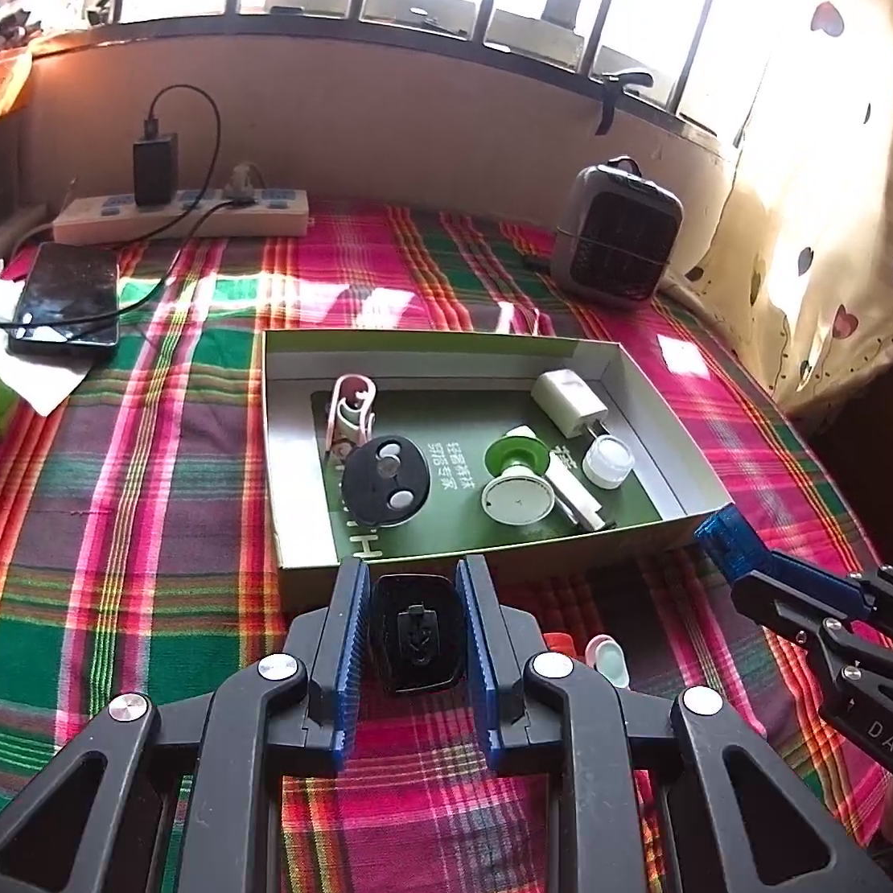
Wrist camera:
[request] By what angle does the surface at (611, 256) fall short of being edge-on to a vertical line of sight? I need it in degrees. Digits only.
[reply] 5
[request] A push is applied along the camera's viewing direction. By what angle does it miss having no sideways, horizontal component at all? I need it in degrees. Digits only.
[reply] 47
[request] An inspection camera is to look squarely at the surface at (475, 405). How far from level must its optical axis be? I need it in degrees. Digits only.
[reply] 88
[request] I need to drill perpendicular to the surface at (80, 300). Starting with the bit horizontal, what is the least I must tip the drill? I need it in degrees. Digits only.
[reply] 73
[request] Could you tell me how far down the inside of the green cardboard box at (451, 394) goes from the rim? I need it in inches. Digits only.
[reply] 1.3
